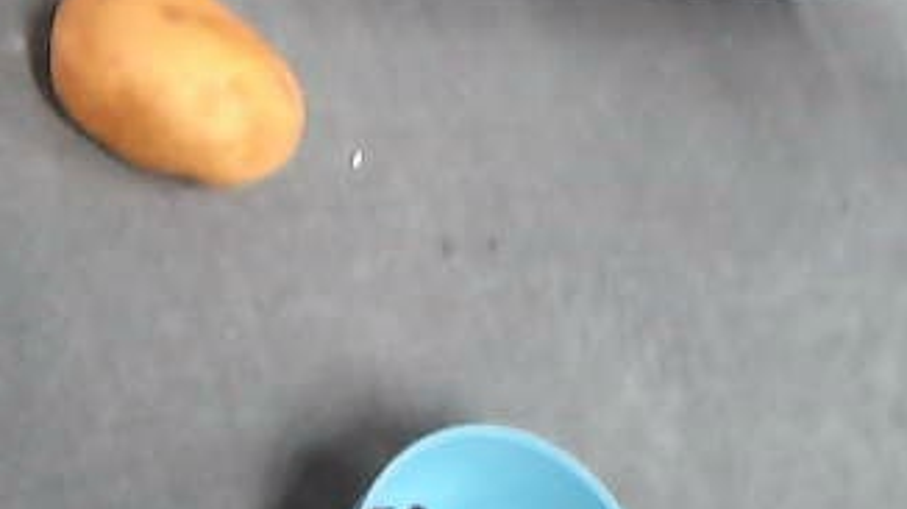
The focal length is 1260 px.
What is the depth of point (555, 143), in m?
0.579
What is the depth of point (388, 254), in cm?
50.2
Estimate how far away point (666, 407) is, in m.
0.546
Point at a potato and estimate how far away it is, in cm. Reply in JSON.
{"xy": [162, 73], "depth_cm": 42.2}
